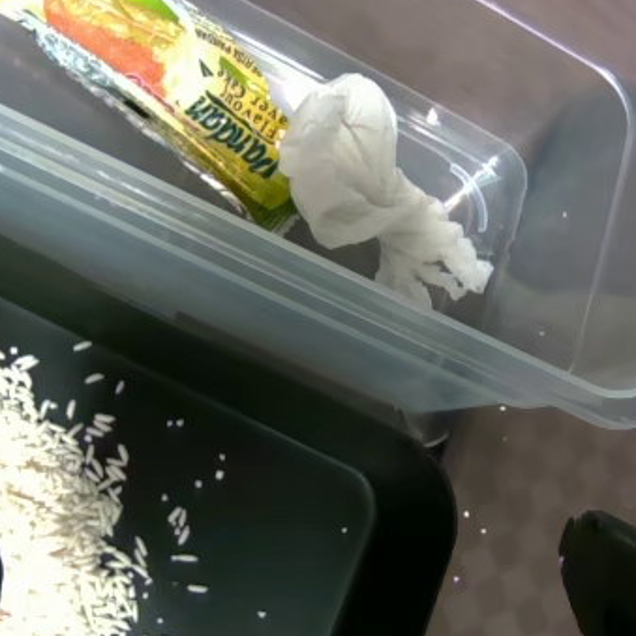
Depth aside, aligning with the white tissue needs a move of 1.0 inches to the right and 1.0 inches up.
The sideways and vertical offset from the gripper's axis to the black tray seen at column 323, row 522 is 0.7 inches to the right and 3.2 inches down.
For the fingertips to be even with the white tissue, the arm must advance 4.8 inches.
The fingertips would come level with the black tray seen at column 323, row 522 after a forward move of 3.7 inches.
